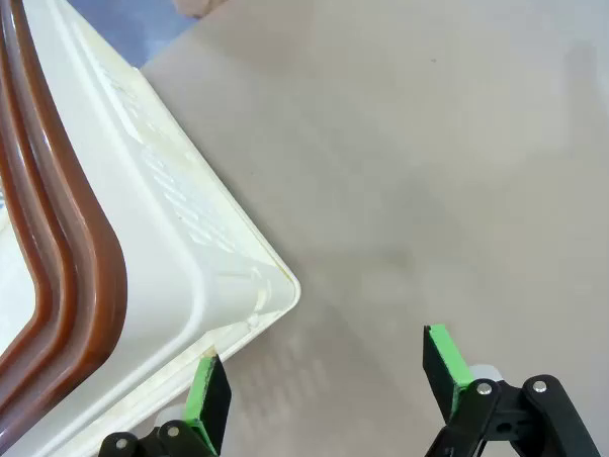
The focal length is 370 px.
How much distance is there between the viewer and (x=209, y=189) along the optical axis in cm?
25.0

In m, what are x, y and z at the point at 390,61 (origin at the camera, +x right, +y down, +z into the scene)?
(0.069, -0.134, 0.267)

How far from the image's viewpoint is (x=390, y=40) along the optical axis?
269 millimetres

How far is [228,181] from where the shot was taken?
0.270m

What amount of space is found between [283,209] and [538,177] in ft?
0.640

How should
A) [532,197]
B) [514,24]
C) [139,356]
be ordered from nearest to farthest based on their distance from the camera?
1. [139,356]
2. [532,197]
3. [514,24]

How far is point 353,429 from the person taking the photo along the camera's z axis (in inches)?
9.01

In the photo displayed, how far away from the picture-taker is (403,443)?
0.727 ft

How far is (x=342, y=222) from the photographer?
252 mm

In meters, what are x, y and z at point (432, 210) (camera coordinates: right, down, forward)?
(0.089, -0.012, 0.245)

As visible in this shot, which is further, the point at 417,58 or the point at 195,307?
the point at 417,58

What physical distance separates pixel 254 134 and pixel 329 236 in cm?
9.7

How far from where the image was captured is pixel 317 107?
10.58 inches

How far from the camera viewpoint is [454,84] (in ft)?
0.840

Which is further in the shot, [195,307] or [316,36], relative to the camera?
[316,36]

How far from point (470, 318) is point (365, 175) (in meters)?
0.125

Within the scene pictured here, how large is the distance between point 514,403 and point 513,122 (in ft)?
0.749
